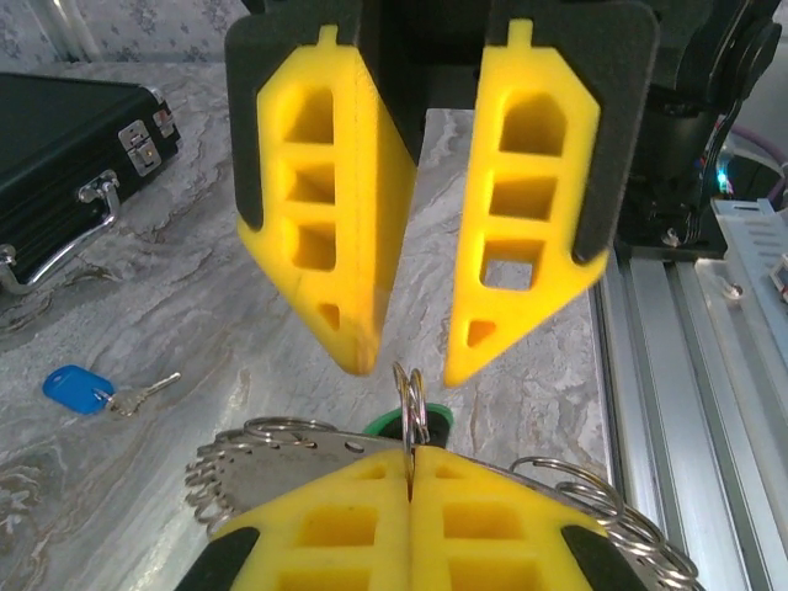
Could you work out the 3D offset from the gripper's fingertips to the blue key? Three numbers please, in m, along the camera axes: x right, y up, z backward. (-0.191, -0.017, -0.183)
